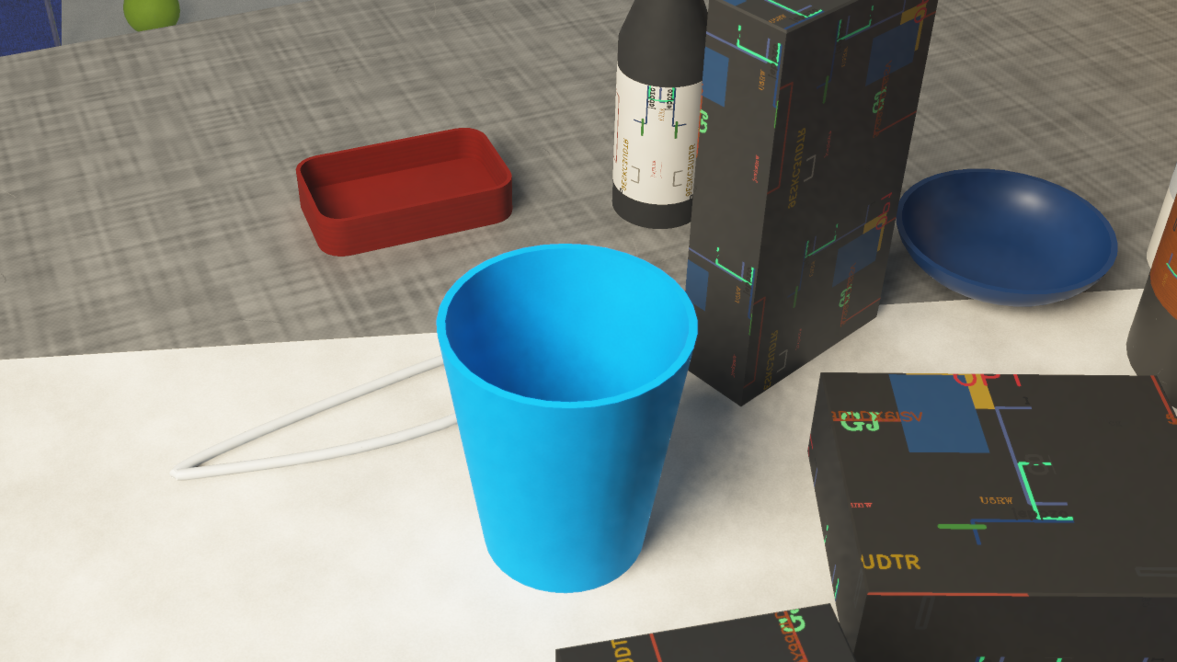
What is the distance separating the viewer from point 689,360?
46.8 centimetres

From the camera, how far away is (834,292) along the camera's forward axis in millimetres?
608

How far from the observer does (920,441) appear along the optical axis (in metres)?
0.52

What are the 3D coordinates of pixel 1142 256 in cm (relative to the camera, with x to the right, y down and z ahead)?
(27.5, -3.7, 69.4)

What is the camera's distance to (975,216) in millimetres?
704

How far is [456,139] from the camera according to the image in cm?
73.6

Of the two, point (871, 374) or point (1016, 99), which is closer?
point (871, 374)

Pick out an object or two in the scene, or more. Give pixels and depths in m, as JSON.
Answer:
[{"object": "cup", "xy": [565, 456], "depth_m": 0.460}, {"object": "tray", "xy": [404, 190], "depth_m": 0.720}]

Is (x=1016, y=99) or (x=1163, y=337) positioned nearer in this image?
(x=1163, y=337)

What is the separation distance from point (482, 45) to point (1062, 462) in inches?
18.40

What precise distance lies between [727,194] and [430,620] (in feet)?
0.65

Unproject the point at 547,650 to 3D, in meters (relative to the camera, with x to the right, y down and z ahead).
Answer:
(-0.015, 0.114, 0.499)

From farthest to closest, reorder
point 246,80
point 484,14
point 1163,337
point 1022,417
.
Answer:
point 484,14, point 246,80, point 1163,337, point 1022,417

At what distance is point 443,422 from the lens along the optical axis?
1.913 ft

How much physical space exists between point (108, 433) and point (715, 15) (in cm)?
30.1

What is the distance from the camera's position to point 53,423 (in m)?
0.58

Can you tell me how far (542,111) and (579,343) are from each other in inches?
11.46

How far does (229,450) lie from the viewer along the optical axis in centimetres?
57.2
